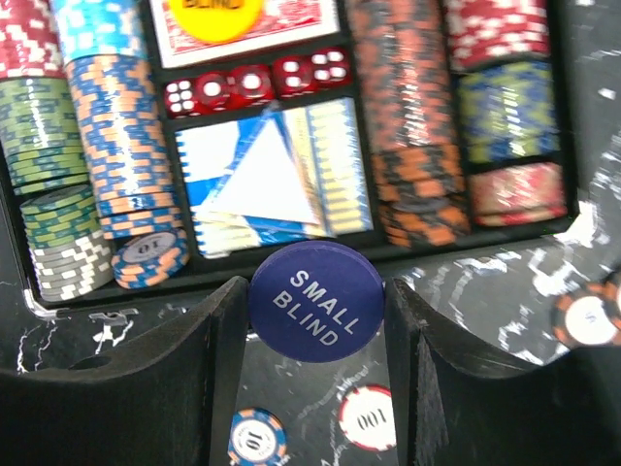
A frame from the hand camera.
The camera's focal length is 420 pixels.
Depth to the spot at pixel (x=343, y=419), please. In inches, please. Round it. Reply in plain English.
The spot at pixel (x=343, y=419) appears at a camera distance of 10 in.
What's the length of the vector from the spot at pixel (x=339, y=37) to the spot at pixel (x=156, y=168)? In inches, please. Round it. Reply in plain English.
The distance from the spot at pixel (x=339, y=37) to the spot at pixel (x=156, y=168) is 4 in.
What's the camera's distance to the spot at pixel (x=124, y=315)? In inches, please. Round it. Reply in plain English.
In camera coordinates, the spot at pixel (x=124, y=315) has a depth of 11 in.
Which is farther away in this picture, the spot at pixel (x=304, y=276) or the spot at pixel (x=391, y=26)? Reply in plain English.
Between the spot at pixel (x=304, y=276) and the spot at pixel (x=391, y=26), the greater distance from the camera belongs to the spot at pixel (x=391, y=26).
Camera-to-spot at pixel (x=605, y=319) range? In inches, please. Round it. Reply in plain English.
The depth of the spot at pixel (x=605, y=319) is 9 in.
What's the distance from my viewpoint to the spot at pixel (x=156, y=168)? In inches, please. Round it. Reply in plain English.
The camera sees the spot at pixel (x=156, y=168) at a depth of 9 in.
